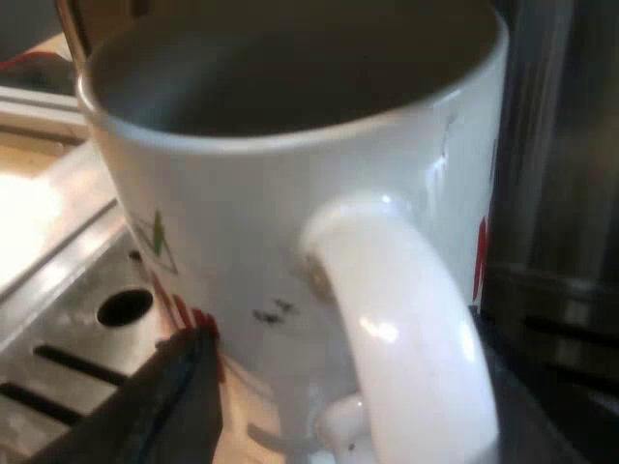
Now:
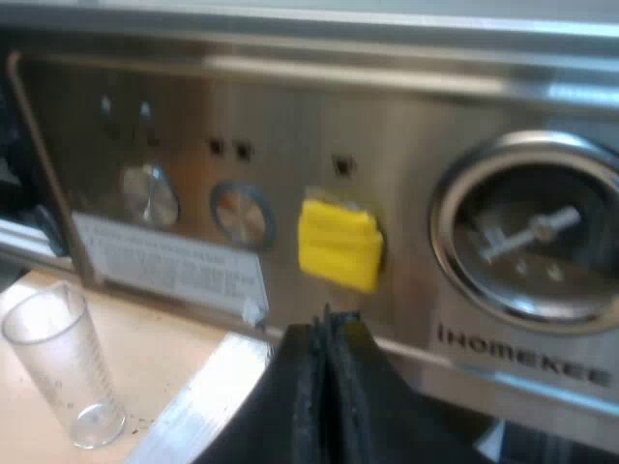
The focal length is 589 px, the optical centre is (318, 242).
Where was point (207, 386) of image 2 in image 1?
[30, 197]
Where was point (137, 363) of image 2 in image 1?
out of view
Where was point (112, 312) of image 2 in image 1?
out of view
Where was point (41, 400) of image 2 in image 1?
out of view
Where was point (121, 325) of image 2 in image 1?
out of view
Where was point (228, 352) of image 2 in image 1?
[74, 161]
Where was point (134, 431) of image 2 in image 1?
out of view
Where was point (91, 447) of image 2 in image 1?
out of view
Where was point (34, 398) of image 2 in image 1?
out of view
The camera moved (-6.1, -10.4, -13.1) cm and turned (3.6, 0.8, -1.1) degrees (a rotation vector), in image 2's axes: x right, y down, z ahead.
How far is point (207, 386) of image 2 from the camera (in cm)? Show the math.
Match in image 1: (30, 197)
Lens distortion: small
Without the rotation = (30, 197) rotated by (-3.6, -0.8, 1.1) degrees = (21, 228)
Shift in x = 21 − 207 = -186 px
Pixels from centre = 21 − 318 = -297 px
Depth = (focal length × move right − pixels from centre × move ahead) ÷ shift = (589 × (-6.1) − (-297) × (-13.1)) ÷ (-186) = (-3592.9 − 3890.7) ÷ (-186) = -7483.6 ÷ (-186) = 40.2 cm
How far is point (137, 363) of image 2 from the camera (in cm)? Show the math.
Match in image 1: out of view, so can't triangulate
Depth by eye ≈ 49.8 cm
